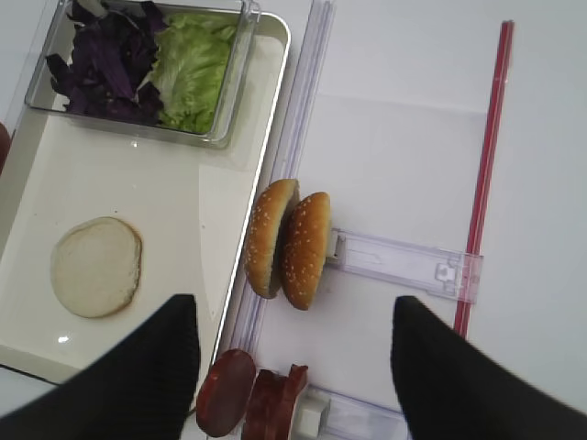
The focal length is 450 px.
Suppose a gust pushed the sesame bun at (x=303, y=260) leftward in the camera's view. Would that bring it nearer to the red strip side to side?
no

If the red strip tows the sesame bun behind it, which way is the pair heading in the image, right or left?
right

